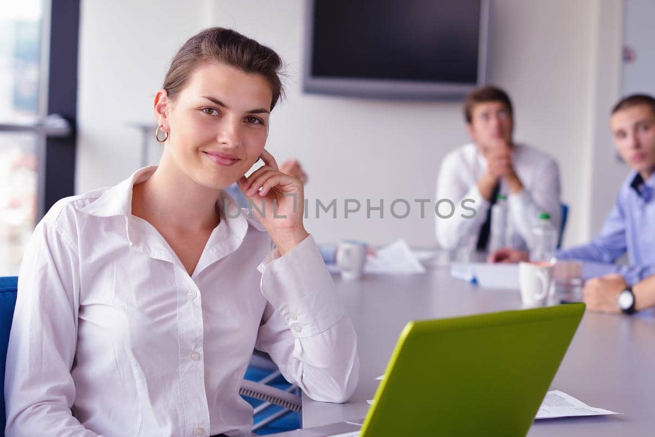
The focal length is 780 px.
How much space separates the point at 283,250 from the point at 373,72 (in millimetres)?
3678

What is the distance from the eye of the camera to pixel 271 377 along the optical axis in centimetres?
225

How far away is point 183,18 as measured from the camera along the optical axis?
5022 mm

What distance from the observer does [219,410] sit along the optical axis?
53.6 inches

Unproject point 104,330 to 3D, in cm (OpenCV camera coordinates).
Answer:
(-36, 18, 127)

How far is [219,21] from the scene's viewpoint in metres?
4.95

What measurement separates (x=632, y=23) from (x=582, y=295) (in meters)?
3.40

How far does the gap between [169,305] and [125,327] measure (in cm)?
8

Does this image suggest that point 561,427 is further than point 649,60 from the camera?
No

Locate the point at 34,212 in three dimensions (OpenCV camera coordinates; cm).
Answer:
(-178, -4, 478)

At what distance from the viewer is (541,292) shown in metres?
2.12

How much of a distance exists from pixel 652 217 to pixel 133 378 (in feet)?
8.20

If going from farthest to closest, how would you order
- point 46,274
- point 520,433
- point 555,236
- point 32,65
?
point 32,65 > point 555,236 > point 46,274 > point 520,433

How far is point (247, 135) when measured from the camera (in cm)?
139

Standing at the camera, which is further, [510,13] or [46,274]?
[510,13]

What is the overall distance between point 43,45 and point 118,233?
409 cm

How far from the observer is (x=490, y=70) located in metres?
5.08

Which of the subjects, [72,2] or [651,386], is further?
[72,2]

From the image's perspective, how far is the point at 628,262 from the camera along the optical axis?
11.6 feet

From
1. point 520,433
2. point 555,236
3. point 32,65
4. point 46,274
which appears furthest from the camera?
point 32,65

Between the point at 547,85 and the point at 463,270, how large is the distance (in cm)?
285

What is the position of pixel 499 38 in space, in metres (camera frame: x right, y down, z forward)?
(1.13, -1.18, 5.07)

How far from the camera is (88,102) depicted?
5.04m
